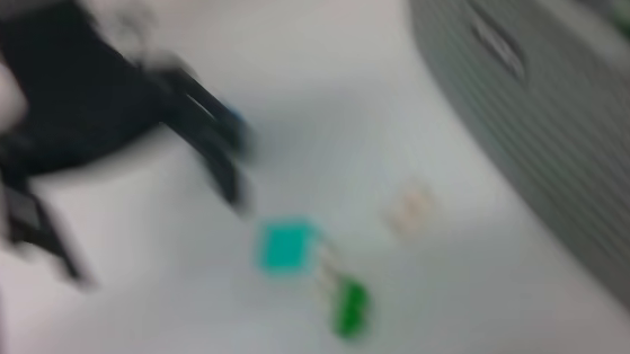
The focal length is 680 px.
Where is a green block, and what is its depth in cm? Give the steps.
Pixel: (351, 307)
Opposite edges: (337, 306), (366, 311)
Apparent span = √((366 - 337)² + (311 - 306)²) = 29 px
Actual span ≈ 1.6 cm
Distance from the camera = focal length × actual span / apparent span = 680 × 1.6 / 29 = 37.5 cm
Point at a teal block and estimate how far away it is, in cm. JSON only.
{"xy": [283, 246], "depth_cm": 39.9}
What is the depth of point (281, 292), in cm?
38.0
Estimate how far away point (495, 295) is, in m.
0.352
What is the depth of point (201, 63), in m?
0.499
